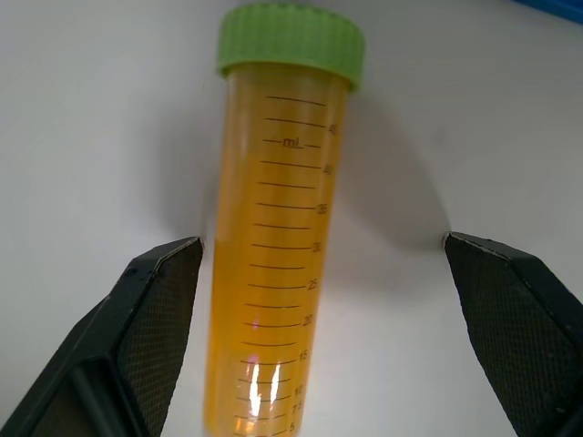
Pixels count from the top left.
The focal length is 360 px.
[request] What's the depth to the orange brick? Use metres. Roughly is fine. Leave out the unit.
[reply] No orange brick visible.
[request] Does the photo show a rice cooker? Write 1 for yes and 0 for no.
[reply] 0
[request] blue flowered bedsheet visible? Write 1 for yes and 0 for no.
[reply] 0
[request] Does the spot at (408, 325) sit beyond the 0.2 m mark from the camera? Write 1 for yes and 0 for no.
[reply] 0
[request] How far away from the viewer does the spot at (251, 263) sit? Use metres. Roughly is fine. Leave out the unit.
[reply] 0.08
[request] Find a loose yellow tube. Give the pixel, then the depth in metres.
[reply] (273, 246), 0.08 m
